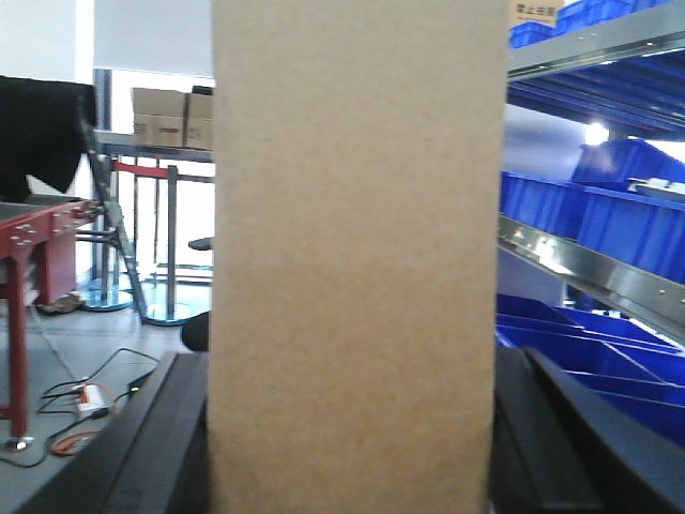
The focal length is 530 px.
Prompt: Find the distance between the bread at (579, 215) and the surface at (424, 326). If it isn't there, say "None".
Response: None

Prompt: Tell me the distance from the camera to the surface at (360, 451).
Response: Roughly 8.5 centimeters.

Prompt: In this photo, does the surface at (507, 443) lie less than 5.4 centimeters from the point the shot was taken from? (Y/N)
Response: N

